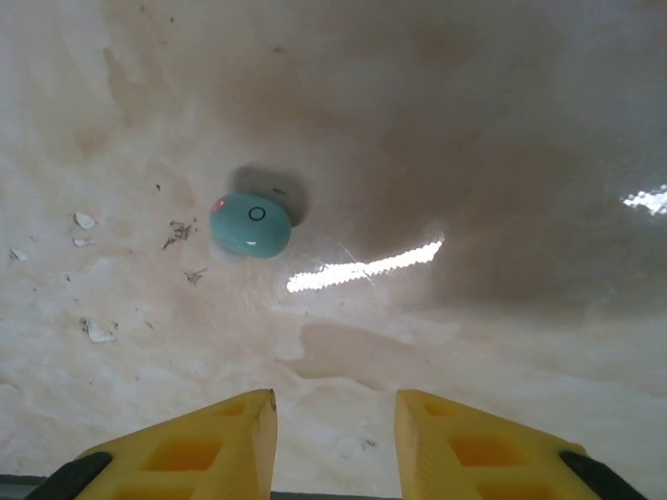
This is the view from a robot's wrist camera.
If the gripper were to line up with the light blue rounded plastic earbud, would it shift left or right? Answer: left
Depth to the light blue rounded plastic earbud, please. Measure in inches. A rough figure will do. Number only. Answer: 4
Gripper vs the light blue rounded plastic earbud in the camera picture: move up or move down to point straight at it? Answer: up
